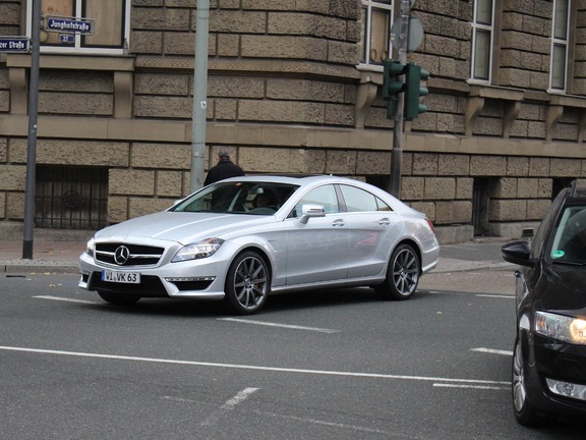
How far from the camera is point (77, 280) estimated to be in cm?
1425

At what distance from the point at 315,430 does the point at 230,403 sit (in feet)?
2.59

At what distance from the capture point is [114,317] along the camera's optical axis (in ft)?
35.2

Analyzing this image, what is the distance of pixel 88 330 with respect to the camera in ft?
32.1

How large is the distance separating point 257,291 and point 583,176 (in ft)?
54.3

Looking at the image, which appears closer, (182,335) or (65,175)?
(182,335)

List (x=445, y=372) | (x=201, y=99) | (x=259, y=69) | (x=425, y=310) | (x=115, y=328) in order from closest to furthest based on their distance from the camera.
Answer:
(x=445, y=372) < (x=115, y=328) < (x=425, y=310) < (x=201, y=99) < (x=259, y=69)

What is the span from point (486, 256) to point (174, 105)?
598 centimetres

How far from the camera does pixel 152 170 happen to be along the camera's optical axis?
18.8 metres

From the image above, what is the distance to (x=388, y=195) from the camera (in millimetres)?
13288

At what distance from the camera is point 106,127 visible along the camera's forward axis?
61.8 ft

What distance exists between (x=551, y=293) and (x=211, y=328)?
4.49 m

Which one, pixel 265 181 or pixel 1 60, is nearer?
pixel 265 181

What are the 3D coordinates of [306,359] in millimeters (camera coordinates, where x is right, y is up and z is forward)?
(105, -1064, 8648)

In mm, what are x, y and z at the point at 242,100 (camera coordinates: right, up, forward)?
(-836, 1984, 18735)

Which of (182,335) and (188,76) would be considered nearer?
(182,335)

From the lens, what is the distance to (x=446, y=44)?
70.8 feet

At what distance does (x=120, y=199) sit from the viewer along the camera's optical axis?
746 inches

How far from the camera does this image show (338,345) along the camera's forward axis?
9.36 metres

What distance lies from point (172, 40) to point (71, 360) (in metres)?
11.1

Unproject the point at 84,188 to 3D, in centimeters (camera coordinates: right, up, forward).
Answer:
(-360, 54, 1953)

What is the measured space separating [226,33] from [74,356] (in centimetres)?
1098

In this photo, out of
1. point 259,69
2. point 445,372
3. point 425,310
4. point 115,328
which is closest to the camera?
point 445,372
